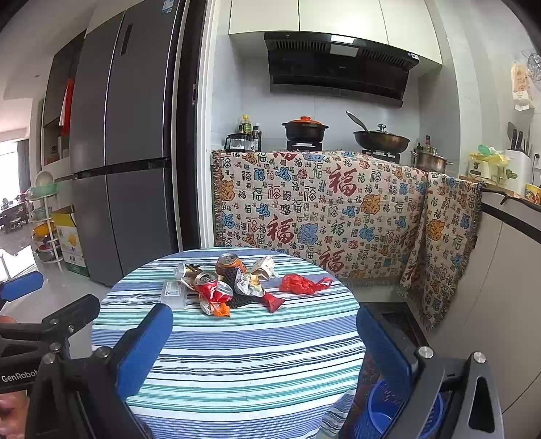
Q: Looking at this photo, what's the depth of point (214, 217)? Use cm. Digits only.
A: 99.2
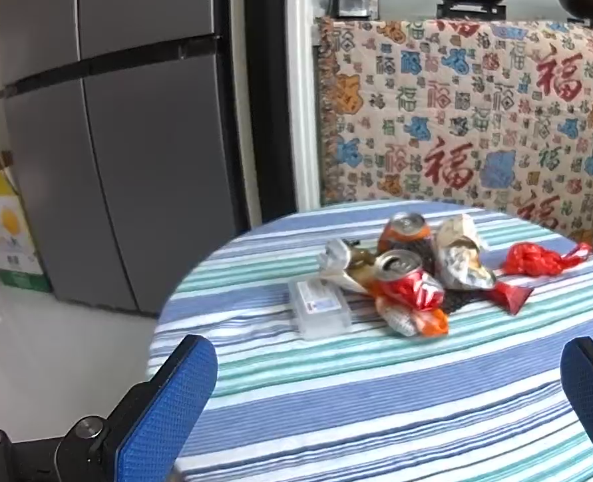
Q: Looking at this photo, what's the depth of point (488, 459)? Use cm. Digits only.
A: 31.9
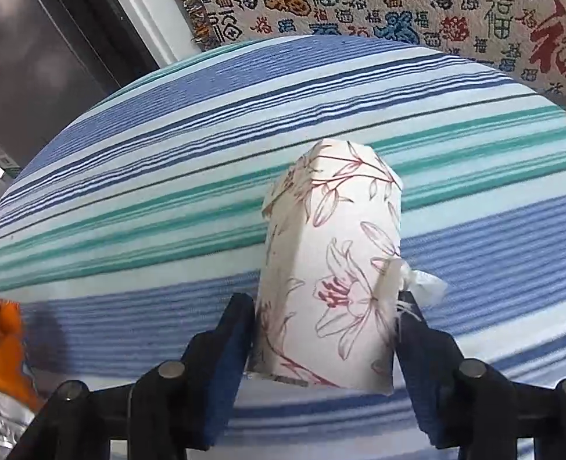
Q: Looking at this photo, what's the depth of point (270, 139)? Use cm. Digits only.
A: 22.1
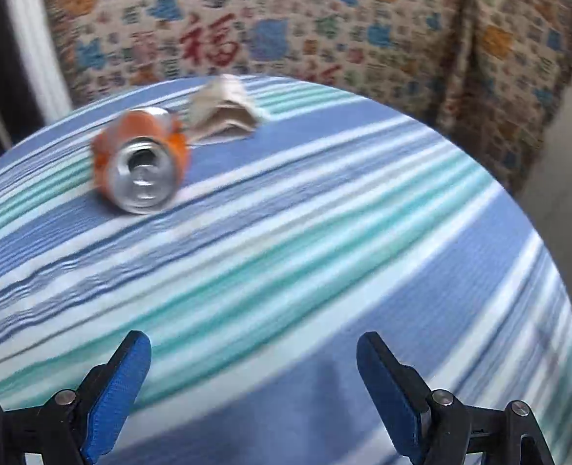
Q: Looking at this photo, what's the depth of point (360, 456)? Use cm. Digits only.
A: 10.6
